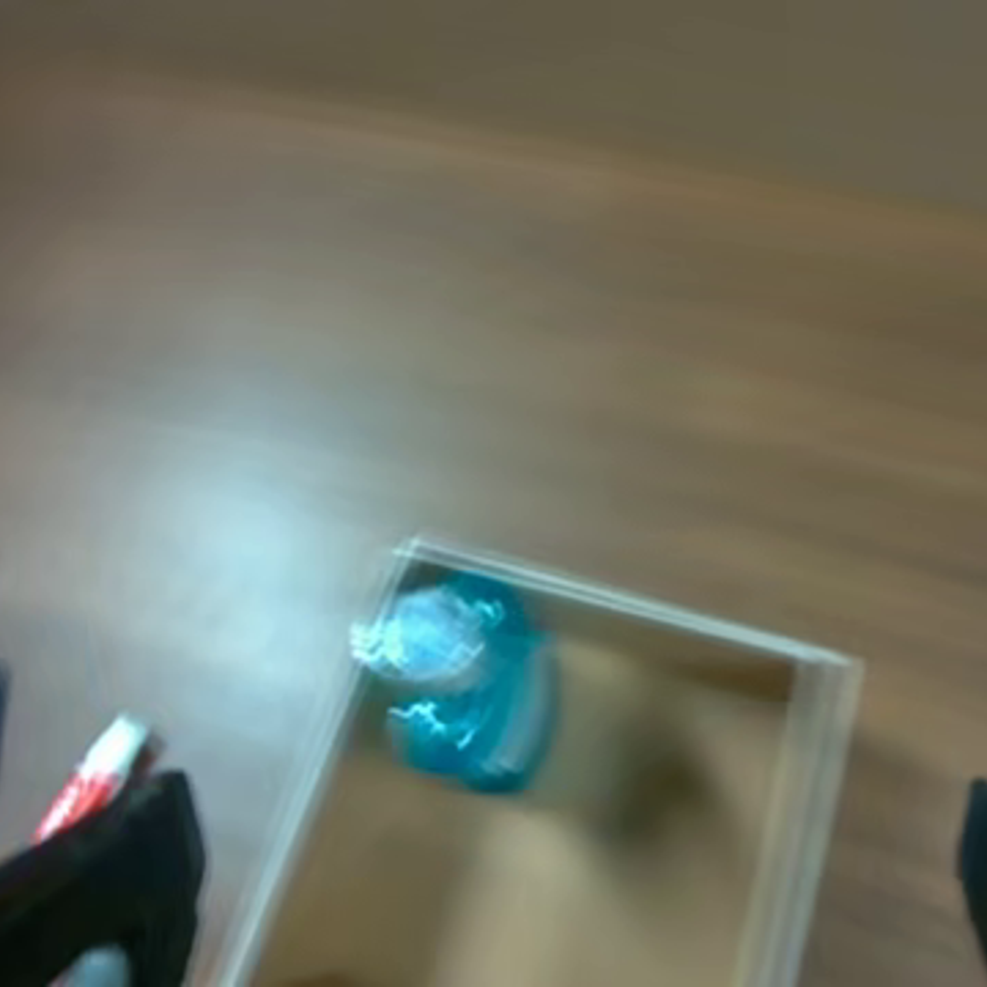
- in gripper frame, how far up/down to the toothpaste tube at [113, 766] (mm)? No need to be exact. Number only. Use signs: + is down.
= 231
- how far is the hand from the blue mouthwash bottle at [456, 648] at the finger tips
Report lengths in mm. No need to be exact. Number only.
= 246
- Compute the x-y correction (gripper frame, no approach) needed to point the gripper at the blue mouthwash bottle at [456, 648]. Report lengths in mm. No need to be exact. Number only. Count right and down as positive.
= (-56, 121)
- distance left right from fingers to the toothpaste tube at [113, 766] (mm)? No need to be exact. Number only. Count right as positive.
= -241
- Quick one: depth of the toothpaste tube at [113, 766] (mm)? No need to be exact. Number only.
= 432
